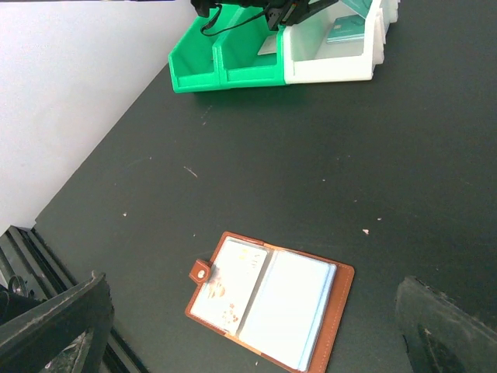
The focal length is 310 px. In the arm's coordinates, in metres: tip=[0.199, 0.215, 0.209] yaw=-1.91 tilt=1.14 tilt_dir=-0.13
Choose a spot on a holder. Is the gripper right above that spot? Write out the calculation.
Holder: pixel (251, 284)
Going straight down, the gripper lands at: (358, 367)
Offset right in the image: about -0.090 m
Offset up in the image: about 0.077 m
Image right, in the arm's axes = (cos(yaw), sin(yaw)) = (cos(-1.91), sin(-1.91)) = (-0.333, -0.943)
Image up, in the arm's axes = (-sin(yaw), cos(yaw)) = (0.943, -0.333)
Move = offset right * image right + offset up * image up = -0.090 * (-0.333, -0.943) + 0.077 * (0.943, -0.333) = (0.103, 0.059) m
New position = tip + move = (0.199, 0.215) + (0.103, 0.059) = (0.302, 0.274) m
Length of the move = sqrt(0.103^2 + 0.059^2) = 0.119 m
Lined up (within 0.02 m)? 0.119 >= 0.02, so no
